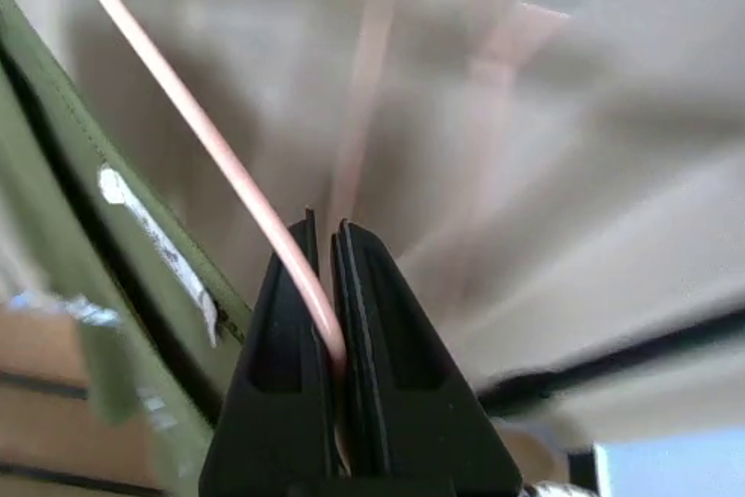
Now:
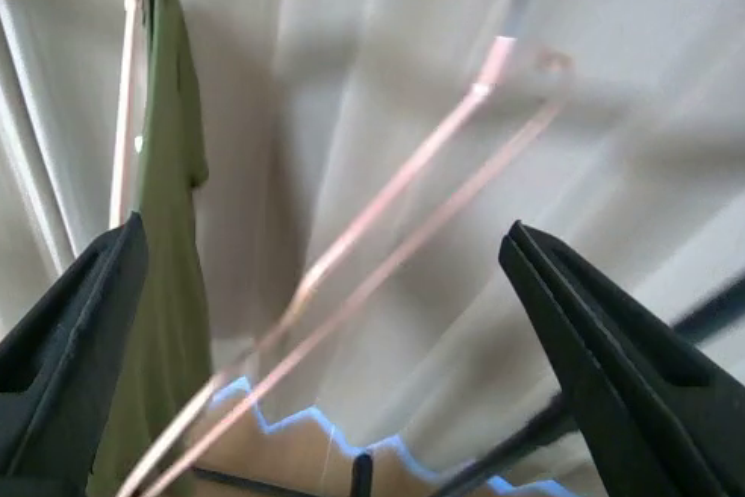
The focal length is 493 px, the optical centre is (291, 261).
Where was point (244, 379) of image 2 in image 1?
hidden
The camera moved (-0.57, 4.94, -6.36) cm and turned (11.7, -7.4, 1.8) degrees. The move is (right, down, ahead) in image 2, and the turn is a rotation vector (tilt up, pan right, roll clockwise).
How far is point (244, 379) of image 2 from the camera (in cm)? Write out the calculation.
In image 1: hidden, so can't triangulate
Estimated depth: about 116.0 cm
